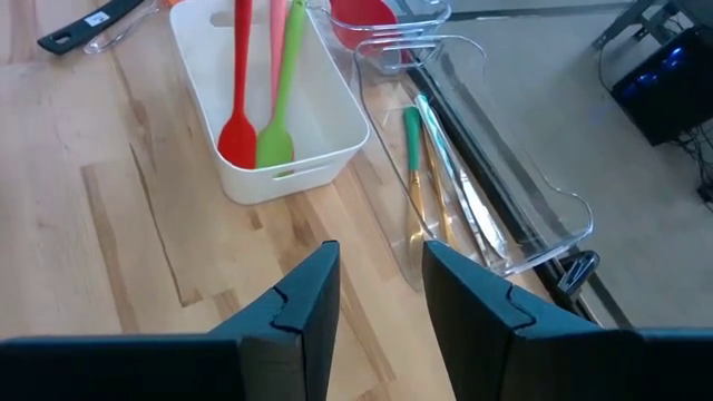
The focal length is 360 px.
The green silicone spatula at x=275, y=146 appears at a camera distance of thirty-six centimetres.
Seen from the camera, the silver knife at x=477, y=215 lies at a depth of forty-three centimetres.
